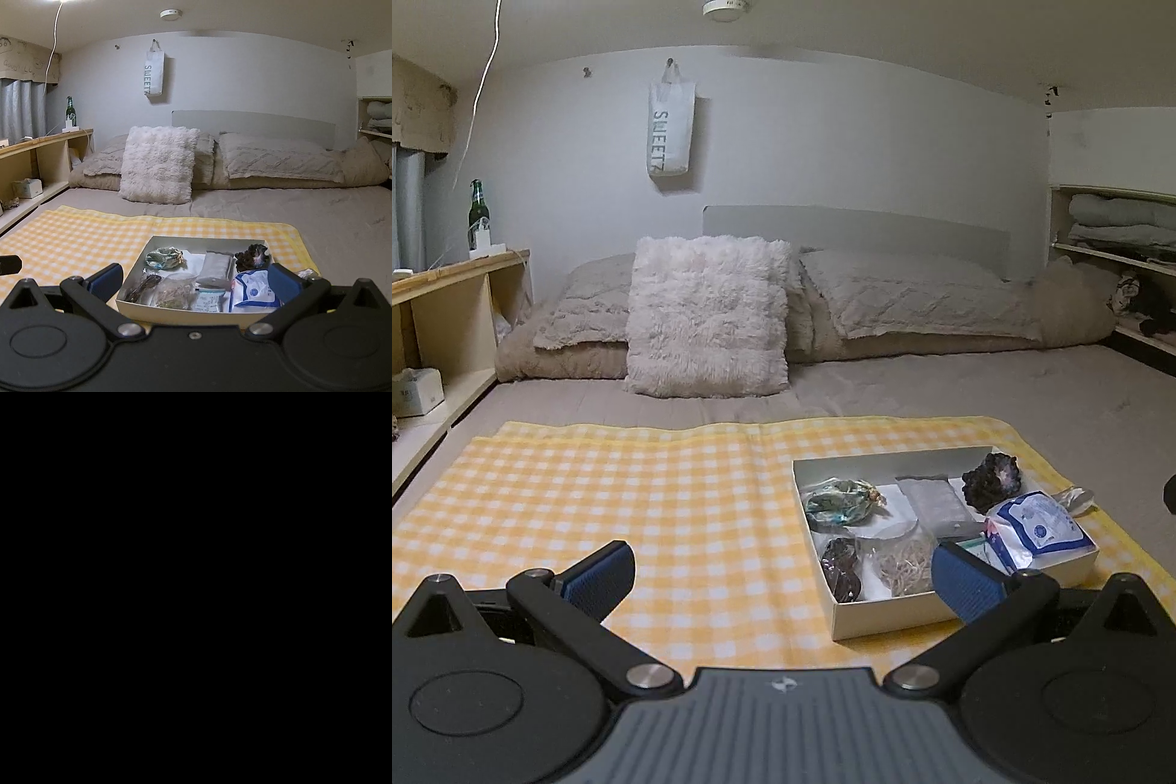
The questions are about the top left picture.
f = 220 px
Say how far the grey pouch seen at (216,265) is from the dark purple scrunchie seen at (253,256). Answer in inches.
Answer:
Roughly 3.5 in in a straight line.
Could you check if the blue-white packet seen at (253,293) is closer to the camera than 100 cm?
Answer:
Yes.
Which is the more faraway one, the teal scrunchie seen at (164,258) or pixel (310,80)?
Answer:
That would be pixel (310,80).
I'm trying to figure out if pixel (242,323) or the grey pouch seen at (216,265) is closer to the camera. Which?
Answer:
That's pixel (242,323).
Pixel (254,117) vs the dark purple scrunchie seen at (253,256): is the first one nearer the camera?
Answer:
No.
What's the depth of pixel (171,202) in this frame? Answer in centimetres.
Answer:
Roughly 97.0 cm.
